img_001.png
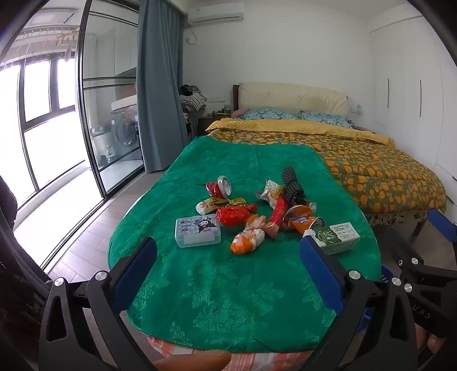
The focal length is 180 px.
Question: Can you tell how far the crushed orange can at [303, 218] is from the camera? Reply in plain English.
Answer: Measured from the camera, the crushed orange can at [303, 218] is 0.330 m away.

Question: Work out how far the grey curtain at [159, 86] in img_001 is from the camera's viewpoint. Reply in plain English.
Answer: The range from the camera to the grey curtain at [159, 86] in img_001 is 1.581 m.

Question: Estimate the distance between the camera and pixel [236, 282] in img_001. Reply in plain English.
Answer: Pixel [236, 282] in img_001 lies at roughly 0.260 m from the camera.

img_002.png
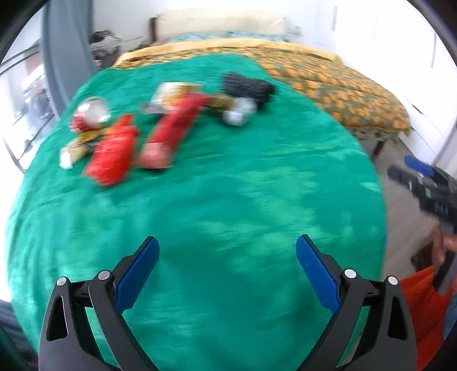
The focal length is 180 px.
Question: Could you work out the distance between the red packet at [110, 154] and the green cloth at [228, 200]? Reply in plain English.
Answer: In the real scene, the red packet at [110, 154] and the green cloth at [228, 200] are separated by 0.129 m, point to point.

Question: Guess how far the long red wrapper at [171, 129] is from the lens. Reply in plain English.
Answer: The long red wrapper at [171, 129] is at a depth of 0.170 m.

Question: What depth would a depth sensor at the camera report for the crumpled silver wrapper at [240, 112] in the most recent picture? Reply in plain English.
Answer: Measured from the camera, the crumpled silver wrapper at [240, 112] in the most recent picture is 0.206 m away.

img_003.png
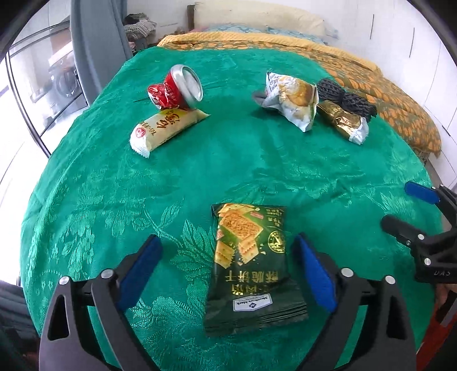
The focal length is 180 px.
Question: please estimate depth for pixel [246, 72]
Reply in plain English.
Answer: Pixel [246, 72] appears at a camera distance of 0.321 m.

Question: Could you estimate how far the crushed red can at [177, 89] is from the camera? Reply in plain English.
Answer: From the lens, the crushed red can at [177, 89] is about 0.148 m away.

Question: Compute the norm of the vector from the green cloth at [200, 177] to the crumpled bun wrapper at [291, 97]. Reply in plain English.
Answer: The real-world distance between the green cloth at [200, 177] and the crumpled bun wrapper at [291, 97] is approximately 0.147 m.

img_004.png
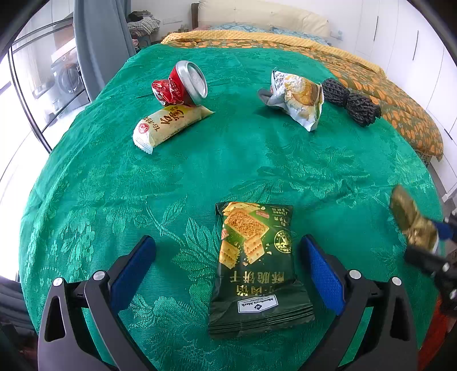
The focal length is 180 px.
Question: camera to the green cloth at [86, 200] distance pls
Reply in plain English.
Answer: From the lens, the green cloth at [86, 200] is about 0.127 m away.

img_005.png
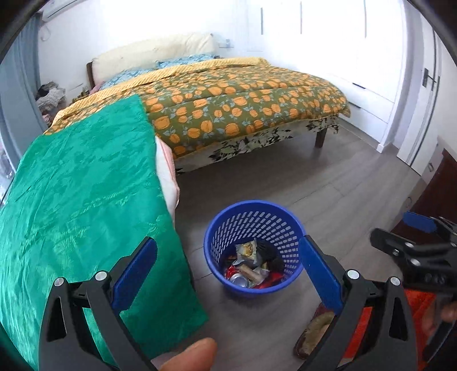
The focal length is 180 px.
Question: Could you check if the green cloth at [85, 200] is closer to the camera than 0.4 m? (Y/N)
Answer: Y.

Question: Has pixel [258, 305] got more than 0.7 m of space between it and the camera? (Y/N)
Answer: N.

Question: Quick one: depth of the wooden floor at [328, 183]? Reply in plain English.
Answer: In camera coordinates, the wooden floor at [328, 183] has a depth of 0.883 m.

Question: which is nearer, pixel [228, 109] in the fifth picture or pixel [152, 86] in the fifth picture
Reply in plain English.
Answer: Between pixel [228, 109] in the fifth picture and pixel [152, 86] in the fifth picture, the one more in the foreground is pixel [228, 109] in the fifth picture.

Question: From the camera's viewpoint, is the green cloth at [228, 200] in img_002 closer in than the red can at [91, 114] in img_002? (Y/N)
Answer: Y.

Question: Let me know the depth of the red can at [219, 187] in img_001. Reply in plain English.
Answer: The distance from the camera to the red can at [219, 187] in img_001 is 0.429 m.

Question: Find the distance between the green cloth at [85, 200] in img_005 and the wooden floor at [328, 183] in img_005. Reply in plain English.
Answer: In the real scene, the green cloth at [85, 200] in img_005 and the wooden floor at [328, 183] in img_005 are separated by 1.048 m, point to point.

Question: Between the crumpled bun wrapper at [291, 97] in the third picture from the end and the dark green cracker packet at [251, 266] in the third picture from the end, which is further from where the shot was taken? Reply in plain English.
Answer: Out of the dark green cracker packet at [251, 266] in the third picture from the end and the crumpled bun wrapper at [291, 97] in the third picture from the end, the one further from the camera is the crumpled bun wrapper.

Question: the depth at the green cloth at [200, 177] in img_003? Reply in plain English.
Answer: The green cloth at [200, 177] in img_003 lies at roughly 0.147 m from the camera.

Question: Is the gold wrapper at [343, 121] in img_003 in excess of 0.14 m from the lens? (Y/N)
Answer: Y.

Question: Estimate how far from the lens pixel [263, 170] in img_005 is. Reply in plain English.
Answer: The distance from the camera to pixel [263, 170] in img_005 is 0.962 m.

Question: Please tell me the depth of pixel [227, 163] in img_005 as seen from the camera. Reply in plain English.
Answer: The depth at pixel [227, 163] in img_005 is 1.006 m.

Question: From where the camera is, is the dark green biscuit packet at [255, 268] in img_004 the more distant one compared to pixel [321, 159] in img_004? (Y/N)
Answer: N.

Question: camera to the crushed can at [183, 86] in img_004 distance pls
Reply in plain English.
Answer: The distance between the camera and the crushed can at [183, 86] in img_004 comes out to 0.145 m.

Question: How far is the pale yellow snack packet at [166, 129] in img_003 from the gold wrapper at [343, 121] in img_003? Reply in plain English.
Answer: The real-world distance between the pale yellow snack packet at [166, 129] in img_003 and the gold wrapper at [343, 121] in img_003 is approximately 0.219 m.

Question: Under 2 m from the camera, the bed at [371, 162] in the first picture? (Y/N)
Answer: Y.

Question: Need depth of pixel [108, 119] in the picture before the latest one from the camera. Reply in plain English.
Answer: The distance between the lens and pixel [108, 119] in the picture before the latest one is 0.211 m.

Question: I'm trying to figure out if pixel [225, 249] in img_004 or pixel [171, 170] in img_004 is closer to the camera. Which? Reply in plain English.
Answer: Of pixel [225, 249] in img_004 and pixel [171, 170] in img_004, the one in front from the camera's view is pixel [225, 249] in img_004.

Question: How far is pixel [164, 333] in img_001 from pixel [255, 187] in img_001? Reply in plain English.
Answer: Measured in 3D, the distance from pixel [164, 333] in img_001 to pixel [255, 187] in img_001 is 0.452 m.

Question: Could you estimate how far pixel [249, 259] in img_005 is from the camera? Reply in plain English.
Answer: Pixel [249, 259] in img_005 lies at roughly 0.521 m from the camera.

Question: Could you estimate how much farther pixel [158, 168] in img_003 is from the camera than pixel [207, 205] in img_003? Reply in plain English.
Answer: The front-to-back separation from pixel [207, 205] in img_003 back to pixel [158, 168] in img_003 is 0.024 m.

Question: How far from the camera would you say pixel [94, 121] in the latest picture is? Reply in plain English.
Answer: From the look of it, pixel [94, 121] in the latest picture is 0.472 m from the camera.

